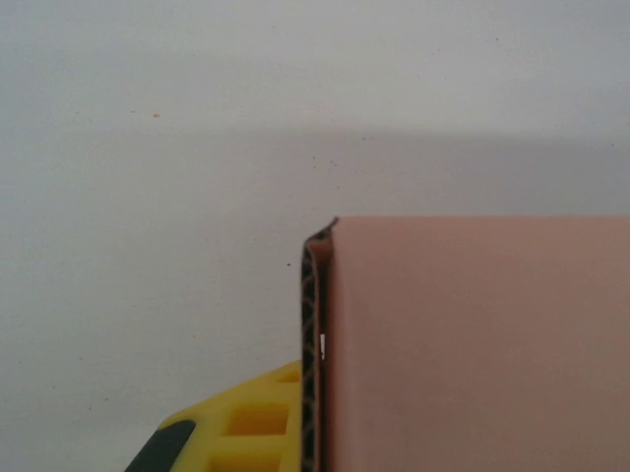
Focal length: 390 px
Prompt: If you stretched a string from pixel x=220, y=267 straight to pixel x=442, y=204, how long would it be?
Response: 13.0 cm

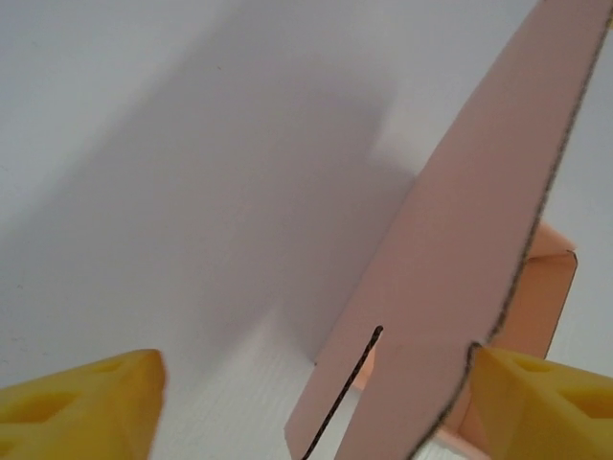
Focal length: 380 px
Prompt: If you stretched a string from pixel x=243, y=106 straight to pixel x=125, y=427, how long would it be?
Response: 21.6 cm

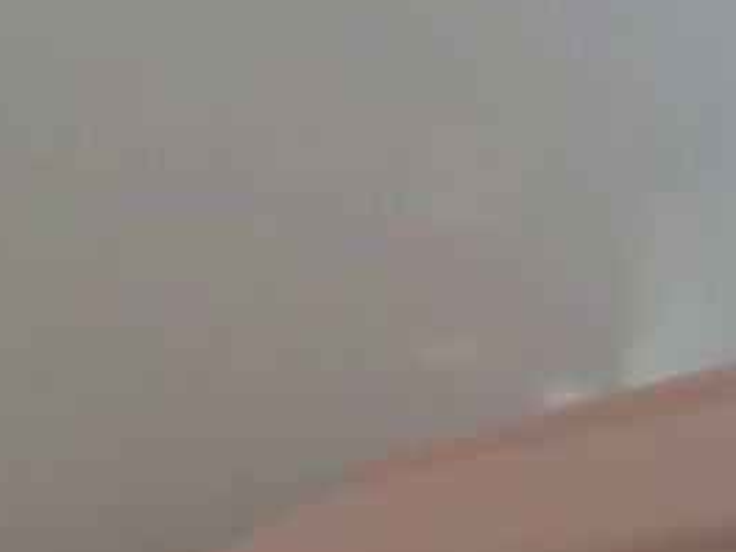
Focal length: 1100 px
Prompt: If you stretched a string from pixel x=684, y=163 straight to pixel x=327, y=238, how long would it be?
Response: 21.7 cm

